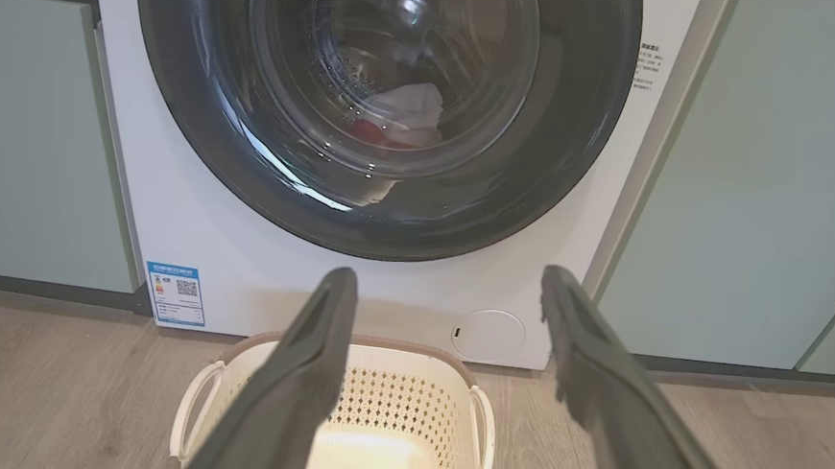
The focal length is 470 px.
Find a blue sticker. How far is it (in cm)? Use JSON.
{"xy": [173, 280], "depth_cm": 64.9}
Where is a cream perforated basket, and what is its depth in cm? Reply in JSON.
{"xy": [408, 432], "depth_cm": 63.1}
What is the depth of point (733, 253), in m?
0.664
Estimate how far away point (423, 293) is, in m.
0.671
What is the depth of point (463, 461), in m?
0.522
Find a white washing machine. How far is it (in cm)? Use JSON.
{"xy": [391, 53], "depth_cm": 51.2}
